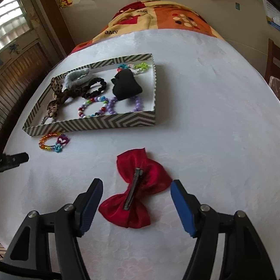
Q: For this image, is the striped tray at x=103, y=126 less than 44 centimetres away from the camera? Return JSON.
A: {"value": true}
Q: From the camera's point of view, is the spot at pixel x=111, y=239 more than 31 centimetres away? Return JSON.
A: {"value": false}
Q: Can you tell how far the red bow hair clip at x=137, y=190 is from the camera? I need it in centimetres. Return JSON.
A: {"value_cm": 15.1}
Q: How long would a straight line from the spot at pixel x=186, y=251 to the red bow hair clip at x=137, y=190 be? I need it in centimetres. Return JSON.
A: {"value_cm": 10.8}
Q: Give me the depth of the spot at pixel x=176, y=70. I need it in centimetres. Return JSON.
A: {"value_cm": 29.9}
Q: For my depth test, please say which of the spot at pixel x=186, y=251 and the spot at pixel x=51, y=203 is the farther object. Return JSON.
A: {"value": "spot at pixel x=51, y=203"}
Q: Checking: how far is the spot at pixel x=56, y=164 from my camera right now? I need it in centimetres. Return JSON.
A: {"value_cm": 20.7}
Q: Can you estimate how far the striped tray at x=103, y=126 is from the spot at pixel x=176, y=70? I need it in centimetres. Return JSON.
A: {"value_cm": 23.6}
